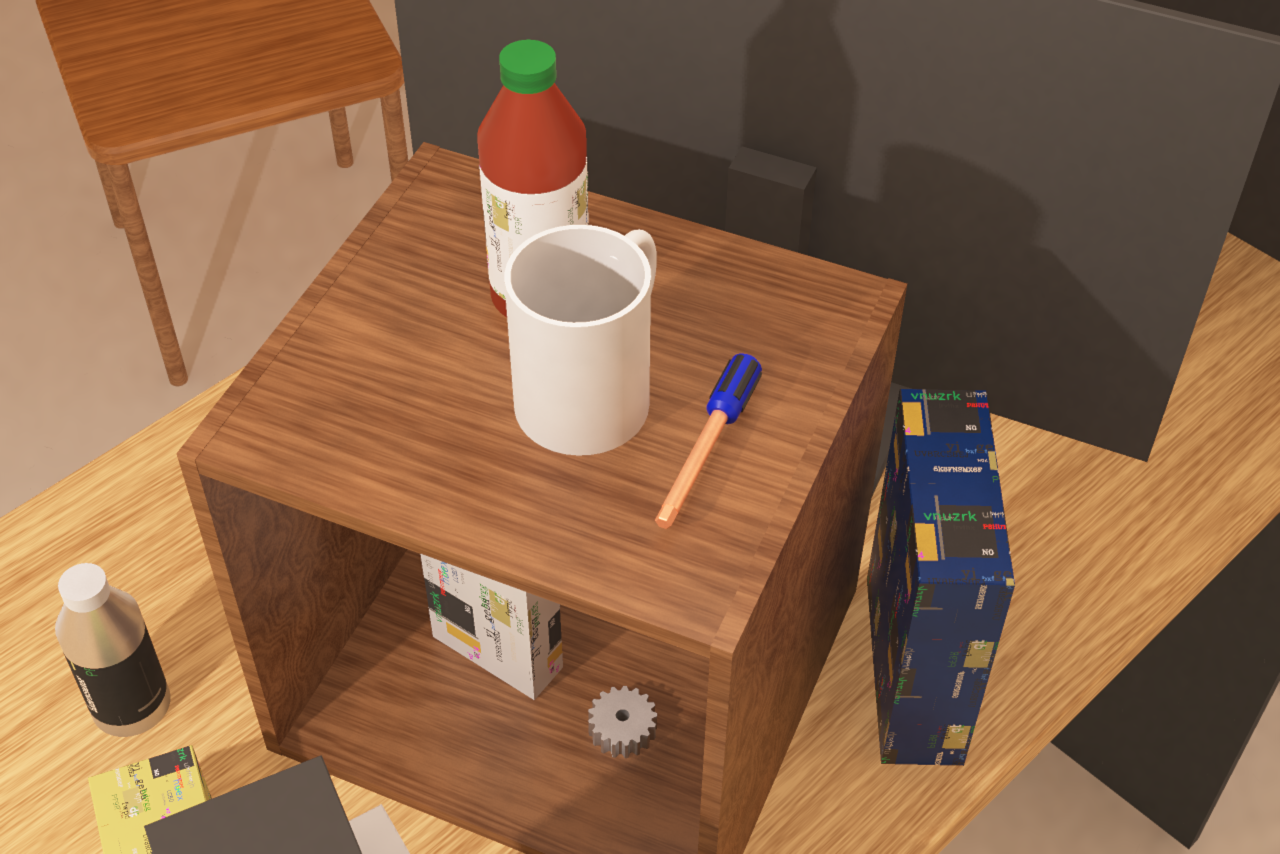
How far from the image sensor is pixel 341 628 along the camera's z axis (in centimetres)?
123.8

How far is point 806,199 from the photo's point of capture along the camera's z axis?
1.192m

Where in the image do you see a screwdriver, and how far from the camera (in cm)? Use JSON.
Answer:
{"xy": [720, 413], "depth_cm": 97.1}

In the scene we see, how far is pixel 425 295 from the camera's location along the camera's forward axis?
105.2 cm

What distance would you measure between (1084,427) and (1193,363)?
0.801 ft

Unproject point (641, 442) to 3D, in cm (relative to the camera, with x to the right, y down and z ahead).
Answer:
(0.1, 0.9, 97.7)

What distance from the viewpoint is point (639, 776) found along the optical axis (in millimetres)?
1185

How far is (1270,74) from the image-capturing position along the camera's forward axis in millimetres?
1003

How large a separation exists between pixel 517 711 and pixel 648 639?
110mm

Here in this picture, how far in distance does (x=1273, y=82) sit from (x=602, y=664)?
1.931 feet

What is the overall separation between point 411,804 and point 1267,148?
0.898 metres

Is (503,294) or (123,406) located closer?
(503,294)

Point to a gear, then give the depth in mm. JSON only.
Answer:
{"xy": [622, 722], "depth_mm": 1192}

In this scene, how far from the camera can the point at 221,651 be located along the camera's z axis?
1264 mm

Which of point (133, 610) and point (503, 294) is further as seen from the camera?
point (133, 610)

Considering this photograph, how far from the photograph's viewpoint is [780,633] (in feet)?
3.329

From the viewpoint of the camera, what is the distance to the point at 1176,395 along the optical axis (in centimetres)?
143.2

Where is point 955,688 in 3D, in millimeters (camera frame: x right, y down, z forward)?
(205, 170, 1130)
